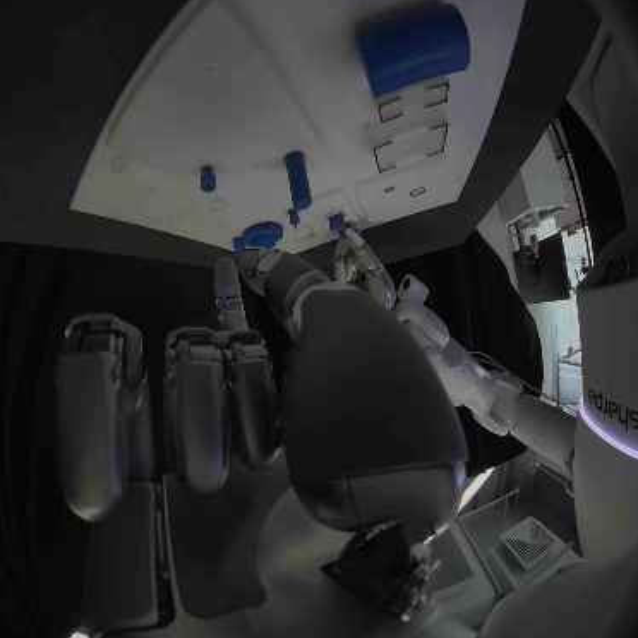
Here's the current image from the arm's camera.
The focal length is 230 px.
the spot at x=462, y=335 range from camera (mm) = 1337
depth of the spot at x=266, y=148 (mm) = 156
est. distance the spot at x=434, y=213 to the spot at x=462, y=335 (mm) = 1177
